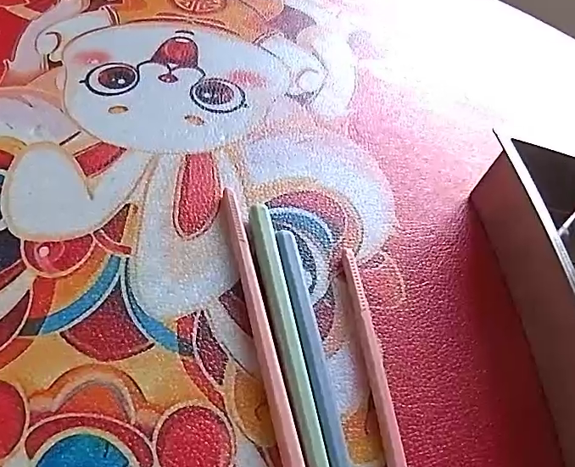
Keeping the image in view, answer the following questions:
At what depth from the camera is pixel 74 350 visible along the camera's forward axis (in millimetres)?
154

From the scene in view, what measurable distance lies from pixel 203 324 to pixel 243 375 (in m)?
0.023

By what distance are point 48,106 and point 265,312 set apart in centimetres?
14.4

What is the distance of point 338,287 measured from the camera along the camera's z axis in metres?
0.196

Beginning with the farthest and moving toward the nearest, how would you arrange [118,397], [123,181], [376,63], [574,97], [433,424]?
[574,97] > [376,63] > [123,181] > [433,424] > [118,397]

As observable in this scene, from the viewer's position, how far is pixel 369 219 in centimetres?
22.4

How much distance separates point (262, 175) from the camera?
0.732ft

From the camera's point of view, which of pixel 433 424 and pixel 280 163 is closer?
pixel 433 424

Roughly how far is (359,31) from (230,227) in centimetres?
20.8

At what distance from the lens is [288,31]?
1.027 ft

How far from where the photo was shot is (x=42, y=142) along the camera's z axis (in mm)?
207

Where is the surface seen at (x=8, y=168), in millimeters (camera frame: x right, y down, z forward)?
(-113, -33, 194)

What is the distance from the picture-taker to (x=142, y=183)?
8.04 inches

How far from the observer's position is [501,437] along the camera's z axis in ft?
0.568

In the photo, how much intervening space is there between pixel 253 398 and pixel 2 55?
22.6 centimetres

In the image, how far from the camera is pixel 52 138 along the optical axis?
0.210 metres

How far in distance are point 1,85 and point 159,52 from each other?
8.4cm

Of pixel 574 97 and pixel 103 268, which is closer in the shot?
pixel 103 268

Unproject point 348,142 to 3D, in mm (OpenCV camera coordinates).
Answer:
(29, -45, 254)

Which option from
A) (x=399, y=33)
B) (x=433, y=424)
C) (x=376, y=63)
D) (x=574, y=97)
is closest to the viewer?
(x=433, y=424)

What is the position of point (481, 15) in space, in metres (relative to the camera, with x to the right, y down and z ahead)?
(0.177, -0.218, 0.447)

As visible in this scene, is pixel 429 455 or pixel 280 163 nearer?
pixel 429 455

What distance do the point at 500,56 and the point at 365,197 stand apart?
25.5cm
